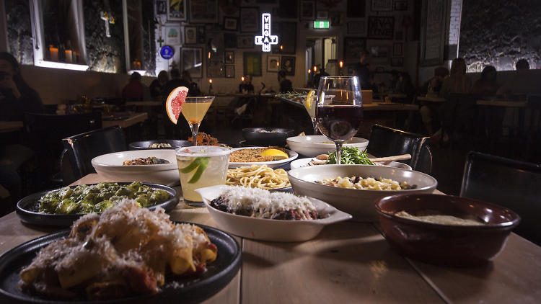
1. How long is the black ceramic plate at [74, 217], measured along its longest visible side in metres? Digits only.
0.261
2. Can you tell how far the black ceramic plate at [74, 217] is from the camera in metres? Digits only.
0.683
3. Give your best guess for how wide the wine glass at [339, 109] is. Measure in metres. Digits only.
0.097
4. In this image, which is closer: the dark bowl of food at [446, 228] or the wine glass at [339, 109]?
dark bowl of food
